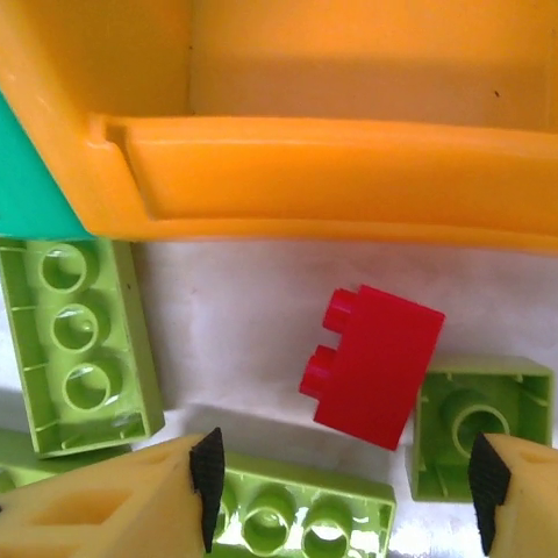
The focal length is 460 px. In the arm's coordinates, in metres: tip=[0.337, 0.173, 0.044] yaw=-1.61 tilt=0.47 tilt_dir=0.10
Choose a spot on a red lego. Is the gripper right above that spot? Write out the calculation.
Red lego: pixel (378, 366)
Spot straight below the gripper: (347, 449)
Gap right in the image ≈ 0.007 m
Gap up in the image ≈ 0.018 m
Image right, in the arm's axes = (cos(yaw), sin(yaw)) = (cos(-1.61), sin(-1.61)) = (-0.039, -0.999)
Image up, in the arm's axes = (-sin(yaw), cos(yaw)) = (0.999, -0.039)
Move = gap right × image right + gap up × image up = 0.007 × (-0.039, -0.999) + 0.018 × (0.999, -0.039) = (0.018, -0.008) m
New position = tip + move = (0.337, 0.173) + (0.018, -0.008) = (0.355, 0.165) m
Distance to move = √(0.018² + (-0.008)²) = 0.01970 m
Lined up (within 0.02 m)? 0.01970 < 0.02, so yes
